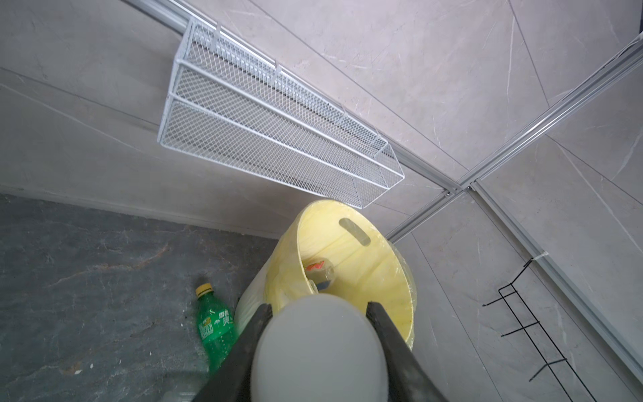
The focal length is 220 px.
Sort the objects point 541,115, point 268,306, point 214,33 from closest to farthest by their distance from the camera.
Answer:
point 268,306
point 214,33
point 541,115

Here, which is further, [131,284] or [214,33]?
[131,284]

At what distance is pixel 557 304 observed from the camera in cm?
56.8

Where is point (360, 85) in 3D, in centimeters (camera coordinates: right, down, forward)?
(8.0, -19.7, 45.3)

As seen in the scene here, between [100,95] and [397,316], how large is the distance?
61.2 centimetres

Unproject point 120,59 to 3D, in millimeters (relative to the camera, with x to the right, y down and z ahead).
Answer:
(-301, -183, 336)

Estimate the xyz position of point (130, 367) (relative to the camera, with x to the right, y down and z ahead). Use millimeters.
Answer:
(-311, 270, 366)

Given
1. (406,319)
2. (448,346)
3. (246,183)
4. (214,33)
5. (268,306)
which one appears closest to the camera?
(268,306)

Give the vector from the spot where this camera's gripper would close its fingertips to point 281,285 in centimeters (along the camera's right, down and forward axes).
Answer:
(-5.9, 8.2, 24.2)

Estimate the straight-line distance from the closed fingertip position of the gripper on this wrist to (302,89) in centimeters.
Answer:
37.7

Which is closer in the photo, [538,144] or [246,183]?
[246,183]

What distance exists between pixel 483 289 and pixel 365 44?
73.9 cm

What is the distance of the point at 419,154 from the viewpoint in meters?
0.648

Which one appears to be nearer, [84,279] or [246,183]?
[84,279]

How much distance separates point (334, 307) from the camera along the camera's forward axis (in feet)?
0.254

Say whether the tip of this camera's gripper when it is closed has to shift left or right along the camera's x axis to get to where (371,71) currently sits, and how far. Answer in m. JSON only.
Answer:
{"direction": "right", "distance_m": 0.099}

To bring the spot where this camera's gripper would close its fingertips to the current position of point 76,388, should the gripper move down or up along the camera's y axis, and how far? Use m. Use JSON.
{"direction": "down", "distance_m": 0.215}

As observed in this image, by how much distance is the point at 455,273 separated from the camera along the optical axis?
0.766 m

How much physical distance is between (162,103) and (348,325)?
0.463m

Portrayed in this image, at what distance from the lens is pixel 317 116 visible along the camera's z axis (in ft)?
1.461

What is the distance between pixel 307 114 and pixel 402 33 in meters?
0.214

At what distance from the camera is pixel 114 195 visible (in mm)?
489

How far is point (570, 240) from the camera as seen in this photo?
57.6 cm

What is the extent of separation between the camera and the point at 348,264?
1.810 ft

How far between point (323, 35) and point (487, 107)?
477 millimetres

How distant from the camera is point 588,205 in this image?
22.36 inches

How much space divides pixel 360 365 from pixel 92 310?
0.525 meters
